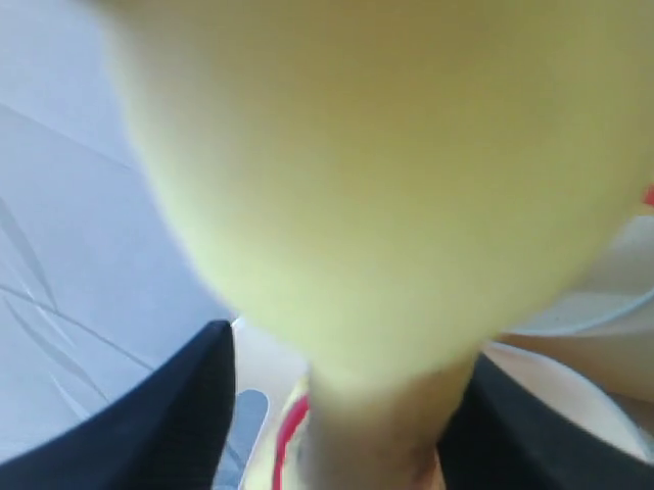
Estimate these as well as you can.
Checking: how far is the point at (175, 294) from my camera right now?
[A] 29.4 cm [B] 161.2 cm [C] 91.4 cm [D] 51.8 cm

[D]

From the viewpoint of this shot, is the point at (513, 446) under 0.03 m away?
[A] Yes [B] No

[B]

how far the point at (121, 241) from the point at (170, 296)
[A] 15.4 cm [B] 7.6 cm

[B]

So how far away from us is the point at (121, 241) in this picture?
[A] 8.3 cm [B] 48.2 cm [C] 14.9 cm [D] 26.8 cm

[B]

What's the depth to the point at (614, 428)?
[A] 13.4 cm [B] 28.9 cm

[A]

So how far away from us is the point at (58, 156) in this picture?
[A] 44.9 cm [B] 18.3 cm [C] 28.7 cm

[A]

